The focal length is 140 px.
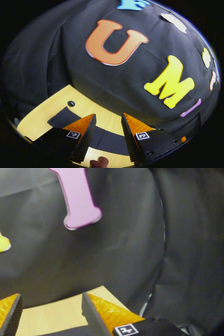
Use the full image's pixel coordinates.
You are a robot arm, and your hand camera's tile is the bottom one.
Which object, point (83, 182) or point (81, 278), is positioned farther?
point (81, 278)

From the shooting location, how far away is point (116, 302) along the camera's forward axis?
57.0cm

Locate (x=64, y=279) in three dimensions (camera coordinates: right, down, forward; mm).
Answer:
(-194, 135, 554)

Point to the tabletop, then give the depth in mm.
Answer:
(50, 320), 464 mm

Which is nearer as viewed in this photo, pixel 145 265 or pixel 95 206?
pixel 95 206

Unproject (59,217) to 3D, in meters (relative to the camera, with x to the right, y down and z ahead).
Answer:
(-0.183, -0.141, 0.448)

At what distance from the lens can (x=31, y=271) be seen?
44.8 cm

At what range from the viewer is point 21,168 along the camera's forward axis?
32.6cm

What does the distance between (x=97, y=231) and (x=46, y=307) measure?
454 millimetres

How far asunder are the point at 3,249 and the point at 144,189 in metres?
0.708

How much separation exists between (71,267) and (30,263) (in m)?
0.176

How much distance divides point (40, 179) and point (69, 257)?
36.4 centimetres

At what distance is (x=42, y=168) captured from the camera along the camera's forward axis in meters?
0.370

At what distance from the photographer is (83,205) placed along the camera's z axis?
48.6 cm

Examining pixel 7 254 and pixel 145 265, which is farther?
pixel 145 265

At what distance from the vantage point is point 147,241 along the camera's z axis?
0.718 m

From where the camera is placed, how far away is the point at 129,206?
0.608 m

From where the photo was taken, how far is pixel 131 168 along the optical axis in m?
0.565
